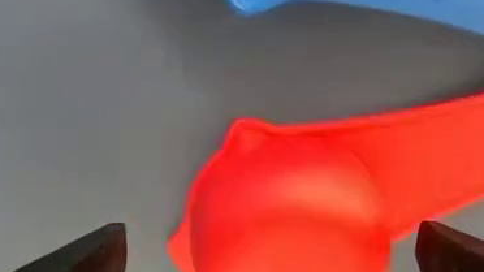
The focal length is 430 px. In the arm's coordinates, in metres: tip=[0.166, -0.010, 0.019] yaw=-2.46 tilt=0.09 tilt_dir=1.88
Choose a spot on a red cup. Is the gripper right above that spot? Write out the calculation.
Red cup: at (289, 247)
Going straight down, the gripper lands at: (284, 235)
Gap right in the picture ≈ 0.001 m
Gap up in the picture ≈ -0.003 m
Picture right, in the arm's axes = (cos(yaw), sin(yaw)) = (cos(-2.46), sin(-2.46)) = (-0.777, -0.630)
Picture up, in the arm's axes = (-sin(yaw), cos(yaw)) = (0.630, -0.777)
Move = gap right × picture right + gap up × picture up = 0.001 × (-0.777, -0.630) + (-0.003) × (0.630, -0.777) = (-0.003, 0.002) m
Goal = tip + move = (0.166, -0.010) + (-0.003, 0.002) = (0.163, -0.008) m
Length of the move = √((-0.003)² + 0.002²) = 0.004 m
Lined up (within 0.02 m)? 0.004 < 0.02, so yes
